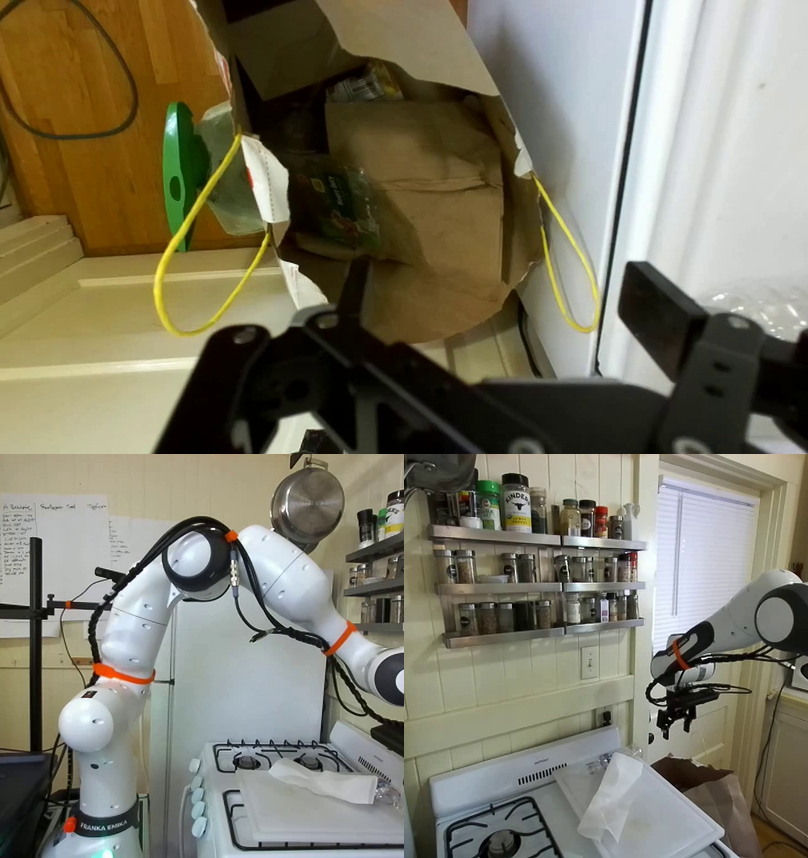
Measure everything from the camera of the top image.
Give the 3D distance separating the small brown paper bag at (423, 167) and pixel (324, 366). Roughly 0.336 metres.
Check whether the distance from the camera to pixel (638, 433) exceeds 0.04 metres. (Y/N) Y.
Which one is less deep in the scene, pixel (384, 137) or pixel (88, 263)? Pixel (384, 137).
